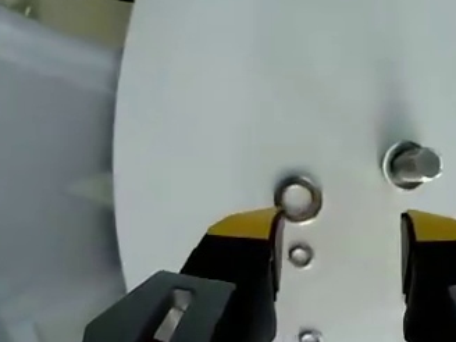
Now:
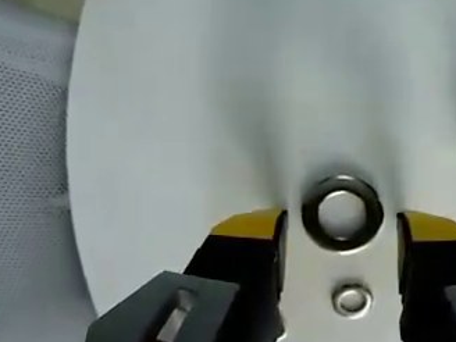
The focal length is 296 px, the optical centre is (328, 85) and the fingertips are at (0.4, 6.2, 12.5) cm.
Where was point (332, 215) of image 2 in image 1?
[291, 200]
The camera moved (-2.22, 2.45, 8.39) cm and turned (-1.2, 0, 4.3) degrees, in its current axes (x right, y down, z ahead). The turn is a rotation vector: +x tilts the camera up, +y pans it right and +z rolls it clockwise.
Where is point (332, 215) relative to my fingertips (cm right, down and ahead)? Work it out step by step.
Match in image 1: (291, 200)
Lens distortion: too large to triangulate
Depth ≈ 12.1 cm
Right of the camera ≈ 0.2 cm
Down from the camera ≈ 5.7 cm
From the fingertips = (right, down, depth) - fingertips = (0.2, 5.7, 12.1) - (0.4, 6.2, 12.5) = (-0.2, -0.5, -0.4) cm
If I closed now, would that point be between the fingertips? yes
